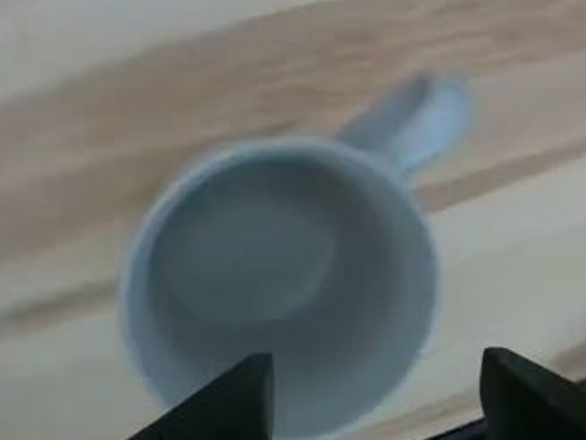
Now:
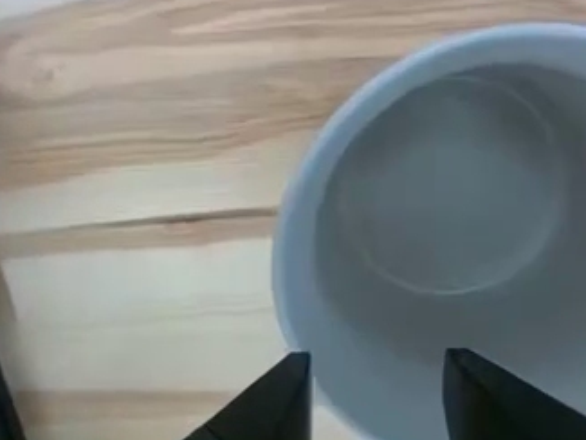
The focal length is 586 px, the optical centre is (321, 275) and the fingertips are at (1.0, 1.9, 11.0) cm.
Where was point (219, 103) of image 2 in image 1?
[42, 207]
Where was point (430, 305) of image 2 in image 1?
[250, 331]
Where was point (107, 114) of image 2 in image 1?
out of view
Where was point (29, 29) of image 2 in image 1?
out of view
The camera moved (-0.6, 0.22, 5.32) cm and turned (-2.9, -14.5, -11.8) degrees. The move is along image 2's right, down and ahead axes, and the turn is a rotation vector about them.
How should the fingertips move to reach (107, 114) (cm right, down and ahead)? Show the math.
Same point in image 1: out of view, so can't triangulate
Estimated depth ≈ 20.4 cm
Right of the camera = (x - centre x) · depth / focal length = (107 - 321) · 20.4 / 586 = -7.4 cm
Down from the camera = (y - centre y) · depth / focal length = (114 - 275) · 20.4 / 586 = -5.6 cm
Offset = (right, down, depth) - fingertips = (-7.4, -5.6, 20.4) - (1.0, 1.9, 11.0) = (-8.4, -7.5, 9.4) cm
Would the fingertips close on that exact spot? no
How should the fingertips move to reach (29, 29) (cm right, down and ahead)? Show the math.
Same point in image 1: out of view, so can't triangulate
Estimated depth ≈ 19.3 cm
Right of the camera = (x - centre x) · depth / focal length = (29 - 321) · 19.3 / 586 = -9.6 cm
Down from the camera = (y - centre y) · depth / focal length = (29 - 275) · 19.3 / 586 = -8.1 cm
Offset = (right, down, depth) - fingertips = (-9.6, -8.1, 19.3) - (1.0, 1.9, 11.0) = (-10.6, -10.0, 8.3) cm
Would the fingertips close on that exact spot? no
